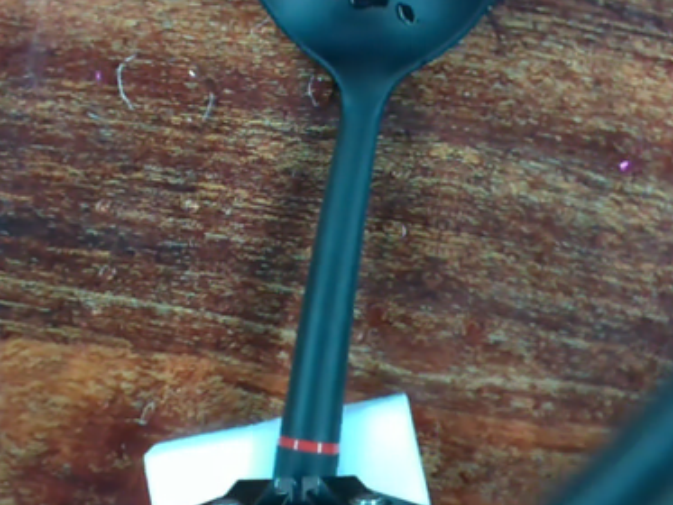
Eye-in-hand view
[request] How far does the camera sit from pixel x=280, y=359 in millimeters? Roughly is fine. Reply in plain English.
[reply] 327 mm from the camera.
[request] Estimate depth: pixel x=428, y=249. I need it in millimeters. Roughly is fine. Reply in plain English.
[reply] Approximately 331 mm.
[request] How far away from the viewer does pixel x=534, y=0 sit in millimeters? Roughly is fine. Reply in plain English.
[reply] Its depth is about 339 mm.
[request] Depth of pixel x=296, y=179 from the viewer in millimeters? Roughly is fine. Reply in plain English.
[reply] It's roughly 333 mm from the lens.
[request] How much distance separates the camera from pixel x=663, y=296 in millimeters? Roughly is fine. Reply in plain English.
[reply] The camera is 330 mm from pixel x=663, y=296.
[request] Tell me how far into the scene pixel x=91, y=109 sits, measured from the camera. I need it in millimeters. Roughly is fine. Reply in plain English.
[reply] Looks like 334 mm.
[request] the depth at pixel x=405, y=219 in millimeters? Roughly is fine. Reply in plain English.
[reply] Depth: 331 mm.
